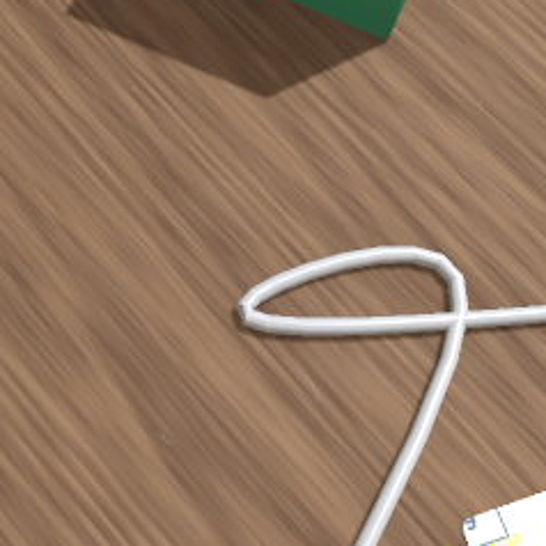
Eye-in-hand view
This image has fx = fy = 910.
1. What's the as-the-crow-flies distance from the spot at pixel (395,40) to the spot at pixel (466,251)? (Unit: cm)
~7.9 centimetres
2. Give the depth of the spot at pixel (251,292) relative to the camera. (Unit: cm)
~23.9 centimetres
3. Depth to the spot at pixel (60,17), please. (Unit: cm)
~27.8 centimetres
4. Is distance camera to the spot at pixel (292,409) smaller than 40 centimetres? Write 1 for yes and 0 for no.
1
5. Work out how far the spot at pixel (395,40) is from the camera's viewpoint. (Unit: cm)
~29.3 centimetres
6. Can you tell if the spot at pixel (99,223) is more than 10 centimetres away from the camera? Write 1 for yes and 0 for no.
1
